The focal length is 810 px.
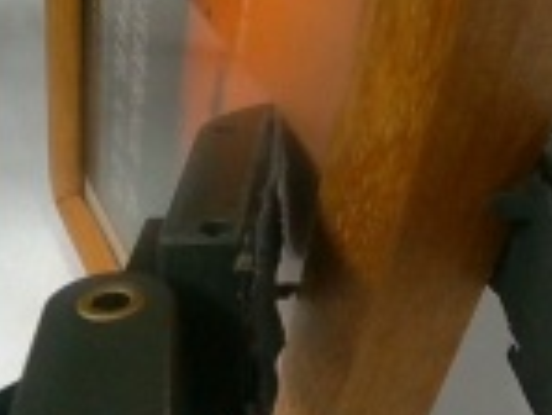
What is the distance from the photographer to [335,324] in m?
0.09

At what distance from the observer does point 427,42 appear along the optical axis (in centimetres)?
6.6

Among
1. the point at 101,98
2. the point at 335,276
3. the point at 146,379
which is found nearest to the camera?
the point at 146,379

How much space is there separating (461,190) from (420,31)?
0.061ft

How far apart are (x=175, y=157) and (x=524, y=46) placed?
3.34 inches

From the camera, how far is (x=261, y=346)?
3.07 inches

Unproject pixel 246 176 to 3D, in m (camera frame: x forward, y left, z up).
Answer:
(0.083, 0.003, 0.003)

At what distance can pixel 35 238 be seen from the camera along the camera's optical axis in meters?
0.23

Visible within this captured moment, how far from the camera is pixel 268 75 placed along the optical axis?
0.09m

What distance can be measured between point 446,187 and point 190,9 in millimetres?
50

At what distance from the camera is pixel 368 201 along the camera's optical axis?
7.9cm

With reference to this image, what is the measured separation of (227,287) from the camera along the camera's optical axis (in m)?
0.07

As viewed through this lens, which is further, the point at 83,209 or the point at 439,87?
the point at 83,209

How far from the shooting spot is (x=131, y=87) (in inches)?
6.22

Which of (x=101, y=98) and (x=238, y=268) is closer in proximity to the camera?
(x=238, y=268)

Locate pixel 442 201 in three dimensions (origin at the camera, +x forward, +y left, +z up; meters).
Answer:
(0.078, -0.016, 0.001)

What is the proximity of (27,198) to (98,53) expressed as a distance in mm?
79

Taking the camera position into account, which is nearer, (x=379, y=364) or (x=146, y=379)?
(x=146, y=379)

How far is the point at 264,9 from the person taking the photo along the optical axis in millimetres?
89

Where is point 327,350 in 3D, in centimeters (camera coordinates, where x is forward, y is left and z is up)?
(9.2, -0.6, -1.6)

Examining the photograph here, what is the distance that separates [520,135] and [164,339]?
0.04 meters

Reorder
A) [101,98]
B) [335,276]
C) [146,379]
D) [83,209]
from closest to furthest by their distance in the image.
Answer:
1. [146,379]
2. [335,276]
3. [101,98]
4. [83,209]
